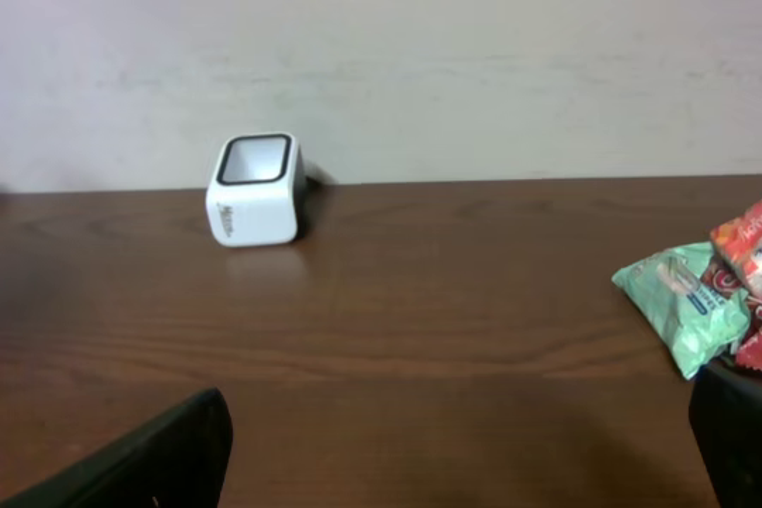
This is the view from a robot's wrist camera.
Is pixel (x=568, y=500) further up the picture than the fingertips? no
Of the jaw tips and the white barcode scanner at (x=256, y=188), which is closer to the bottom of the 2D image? the jaw tips
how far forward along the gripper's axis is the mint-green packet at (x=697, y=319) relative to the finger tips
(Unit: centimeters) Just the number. 19.1
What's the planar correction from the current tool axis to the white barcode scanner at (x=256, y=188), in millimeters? 197 to the left, 62 down
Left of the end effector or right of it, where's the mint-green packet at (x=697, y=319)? right
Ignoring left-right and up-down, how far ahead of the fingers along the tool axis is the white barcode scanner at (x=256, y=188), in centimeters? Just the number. 37.5
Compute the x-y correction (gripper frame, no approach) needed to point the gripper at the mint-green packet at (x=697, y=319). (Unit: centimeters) 16.8 to the right, 9.8 down
